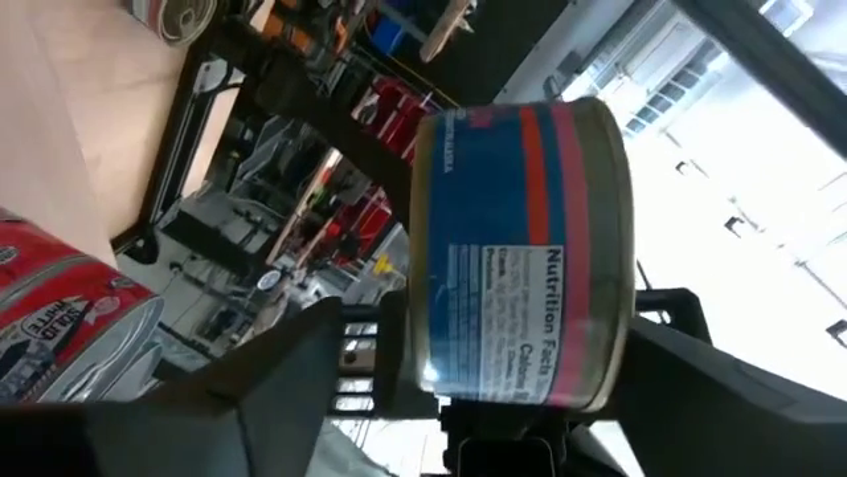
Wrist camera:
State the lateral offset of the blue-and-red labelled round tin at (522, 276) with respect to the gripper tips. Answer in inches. right: 0.3 inches
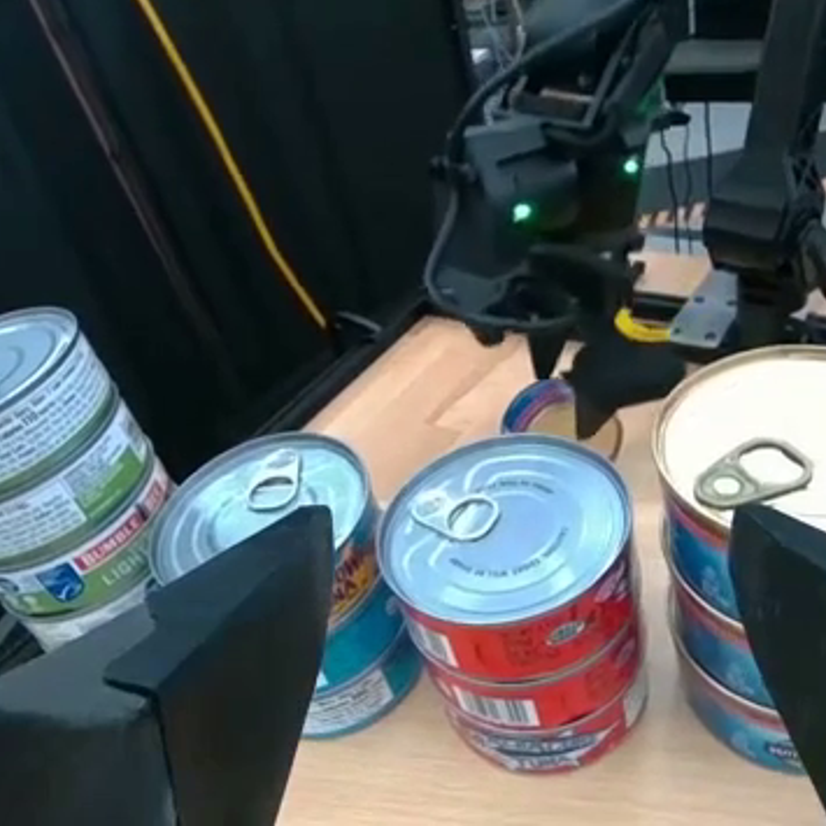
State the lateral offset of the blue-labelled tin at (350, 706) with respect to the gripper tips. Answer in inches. left: 2.0 inches
